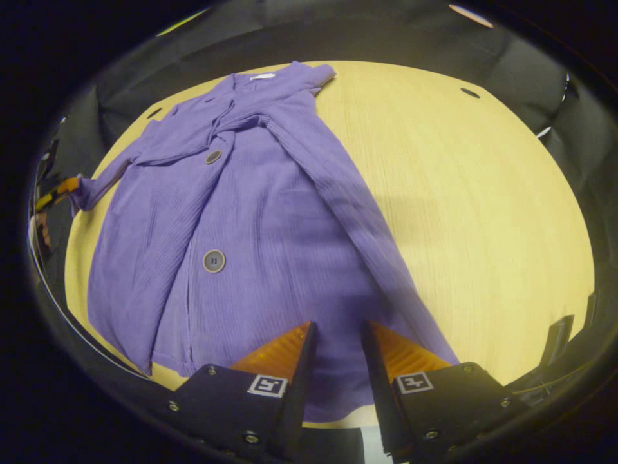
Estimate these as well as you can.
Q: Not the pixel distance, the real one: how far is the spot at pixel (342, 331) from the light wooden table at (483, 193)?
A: ~214 millimeters
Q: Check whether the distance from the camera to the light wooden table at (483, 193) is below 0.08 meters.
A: no
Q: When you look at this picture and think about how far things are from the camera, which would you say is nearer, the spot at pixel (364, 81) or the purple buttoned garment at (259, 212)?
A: The nearer one is the purple buttoned garment at (259, 212).
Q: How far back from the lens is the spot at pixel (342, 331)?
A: It's roughly 132 millimeters from the lens.
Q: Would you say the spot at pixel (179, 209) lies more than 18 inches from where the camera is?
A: no
